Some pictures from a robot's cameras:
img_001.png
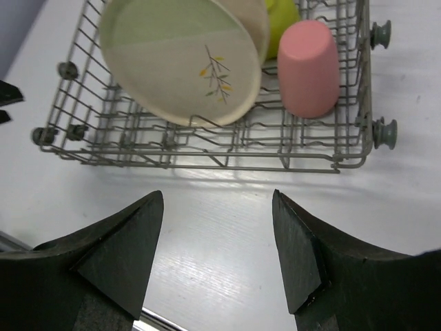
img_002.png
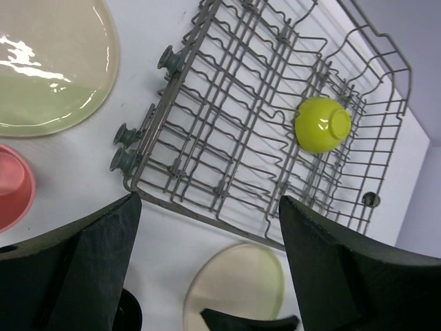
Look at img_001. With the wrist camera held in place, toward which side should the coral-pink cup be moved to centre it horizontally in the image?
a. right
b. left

b.

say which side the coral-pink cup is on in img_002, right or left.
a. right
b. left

b.

